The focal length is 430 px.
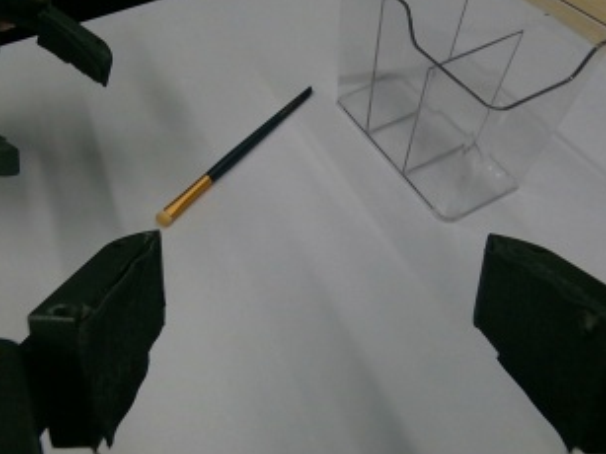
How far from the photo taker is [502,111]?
0.183 m

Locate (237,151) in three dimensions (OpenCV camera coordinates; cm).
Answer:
(-4.4, -5.1, 28.3)

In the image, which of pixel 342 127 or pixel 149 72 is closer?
pixel 342 127

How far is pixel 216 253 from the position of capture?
0.247 meters

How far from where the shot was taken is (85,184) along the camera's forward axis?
279mm

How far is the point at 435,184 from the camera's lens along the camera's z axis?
247 millimetres

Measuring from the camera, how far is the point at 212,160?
0.287m

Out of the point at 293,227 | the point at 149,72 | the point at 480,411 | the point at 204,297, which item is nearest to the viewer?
the point at 480,411

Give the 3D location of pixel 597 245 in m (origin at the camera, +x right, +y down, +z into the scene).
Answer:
(0.160, 0.010, 0.242)

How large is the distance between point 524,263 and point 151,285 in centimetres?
7.4

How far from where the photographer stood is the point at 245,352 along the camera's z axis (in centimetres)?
21.6

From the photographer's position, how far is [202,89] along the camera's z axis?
12.83 inches

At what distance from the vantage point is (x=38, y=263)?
248mm

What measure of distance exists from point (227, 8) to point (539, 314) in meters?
0.389

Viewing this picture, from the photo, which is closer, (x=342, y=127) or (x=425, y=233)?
(x=425, y=233)

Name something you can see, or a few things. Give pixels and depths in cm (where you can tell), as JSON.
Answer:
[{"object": "brush", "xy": [229, 160], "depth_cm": 27.9}, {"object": "organizer", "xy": [474, 95]}]

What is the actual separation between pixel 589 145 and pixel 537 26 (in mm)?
107

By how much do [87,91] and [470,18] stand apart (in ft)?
0.917
